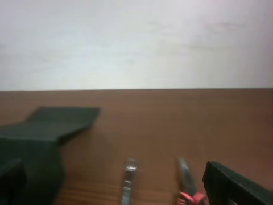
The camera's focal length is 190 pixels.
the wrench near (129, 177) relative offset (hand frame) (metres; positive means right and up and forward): (0.024, -0.173, 0.156)
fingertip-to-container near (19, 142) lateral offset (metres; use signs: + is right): -0.157
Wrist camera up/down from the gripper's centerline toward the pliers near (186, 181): down
